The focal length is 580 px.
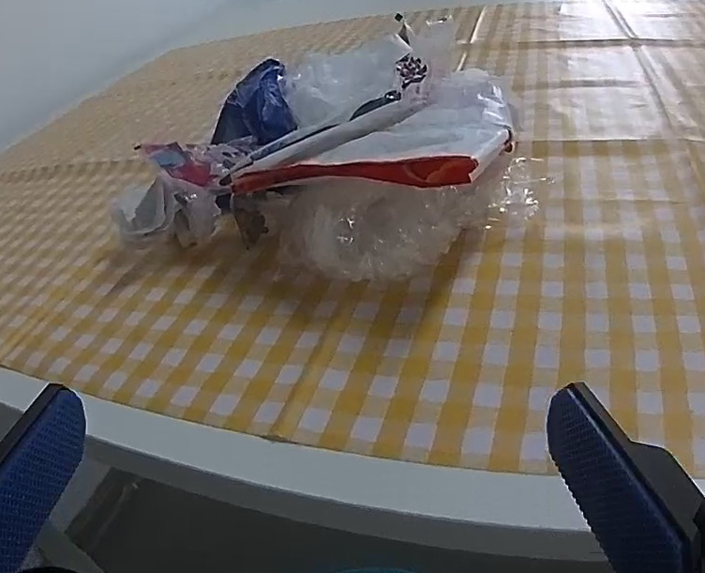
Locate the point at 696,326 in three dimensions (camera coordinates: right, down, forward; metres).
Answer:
(0.142, 0.019, 0.209)

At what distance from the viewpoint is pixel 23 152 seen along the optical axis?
0.615 meters

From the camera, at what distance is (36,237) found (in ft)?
1.291

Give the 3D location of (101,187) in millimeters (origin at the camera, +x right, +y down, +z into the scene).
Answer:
(-211, -81, 449)

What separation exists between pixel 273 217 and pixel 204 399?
0.395 feet

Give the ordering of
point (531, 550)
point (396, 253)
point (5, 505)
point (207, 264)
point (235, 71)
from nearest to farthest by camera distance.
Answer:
point (5, 505) → point (531, 550) → point (396, 253) → point (207, 264) → point (235, 71)

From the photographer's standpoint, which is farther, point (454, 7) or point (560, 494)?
point (454, 7)

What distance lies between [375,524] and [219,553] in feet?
2.794

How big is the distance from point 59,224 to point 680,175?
0.435 metres

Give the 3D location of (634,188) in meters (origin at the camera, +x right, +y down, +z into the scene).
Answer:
(0.161, -0.052, 0.297)

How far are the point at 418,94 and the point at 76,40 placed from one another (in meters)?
0.822

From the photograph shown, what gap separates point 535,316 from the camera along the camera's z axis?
238 mm

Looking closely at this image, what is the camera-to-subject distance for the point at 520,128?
38.3 centimetres

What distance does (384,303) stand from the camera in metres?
0.265

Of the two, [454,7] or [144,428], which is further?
[454,7]

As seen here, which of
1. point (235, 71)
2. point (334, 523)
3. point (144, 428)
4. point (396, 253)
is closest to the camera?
point (334, 523)

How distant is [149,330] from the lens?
276mm

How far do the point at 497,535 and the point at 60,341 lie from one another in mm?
234

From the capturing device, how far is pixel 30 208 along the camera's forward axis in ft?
1.473

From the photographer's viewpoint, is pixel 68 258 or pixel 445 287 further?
pixel 68 258

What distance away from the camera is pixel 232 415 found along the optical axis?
0.734ft

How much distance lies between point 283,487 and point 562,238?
0.592 ft

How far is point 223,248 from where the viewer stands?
327 mm
